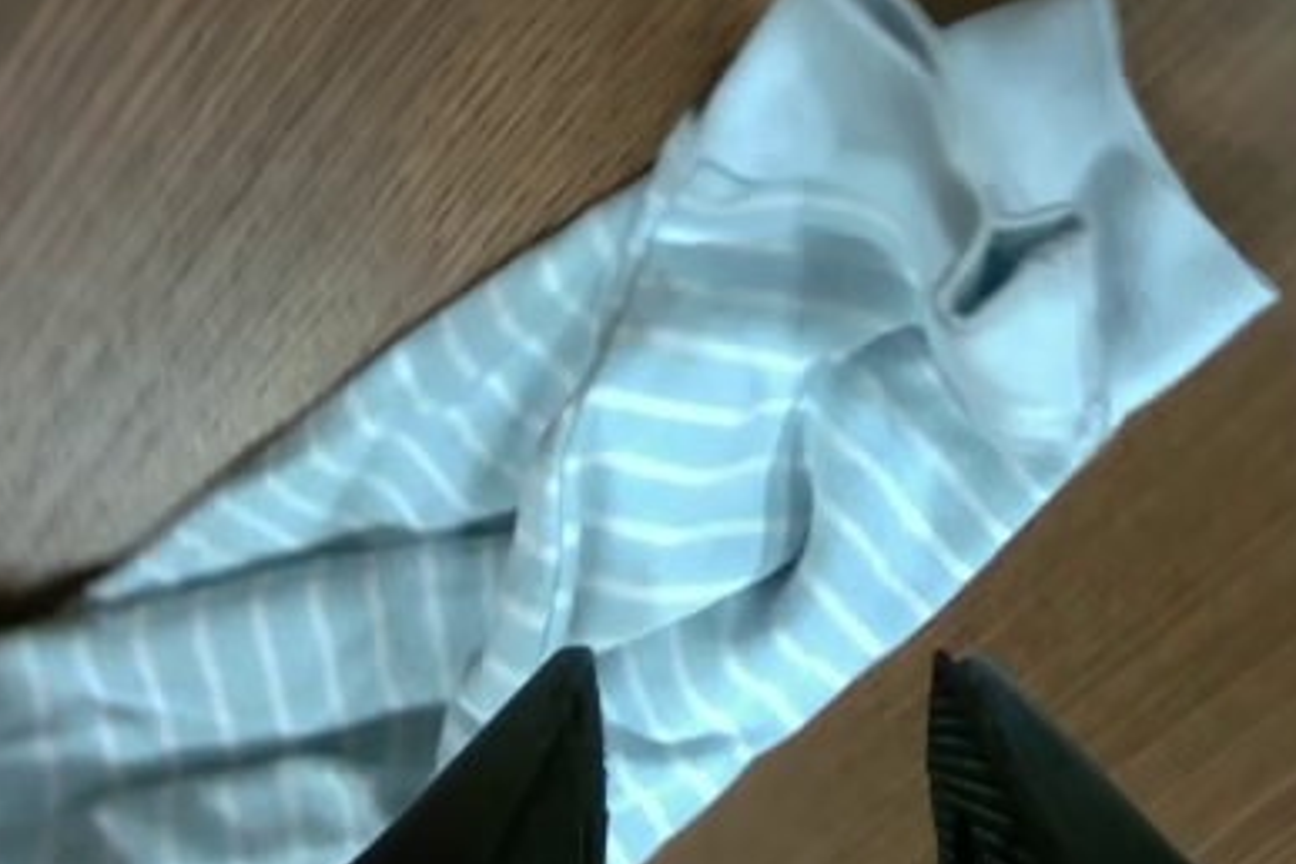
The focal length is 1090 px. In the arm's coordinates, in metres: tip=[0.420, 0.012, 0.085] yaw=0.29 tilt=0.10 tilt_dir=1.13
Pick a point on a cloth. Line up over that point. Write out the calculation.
Cloth: at (688, 460)
Spot straight below the gripper: (761, 355)
Gap right in the picture: about -0.012 m
Gap up in the picture: about -0.015 m
Picture right, in the arm's axes = (cos(yaw), sin(yaw)) = (cos(0.29), sin(0.29)) = (0.958, 0.286)
Picture up, in the arm's axes = (-sin(yaw), cos(yaw)) = (-0.286, 0.958)
Move = gap right * picture right + gap up * picture up = -0.012 * (0.958, 0.286) + (-0.015) * (-0.286, 0.958) = (-0.007, -0.018) m
Target = tip + move = (0.420, 0.012) + (-0.007, -0.018) = (0.413, -0.006) m
Distance to move = sqrt((-0.007)^2 + (-0.018)^2) = 0.019 m
Lined up to begin with (within 0.02 m)? 0.019 < 0.02, so yes
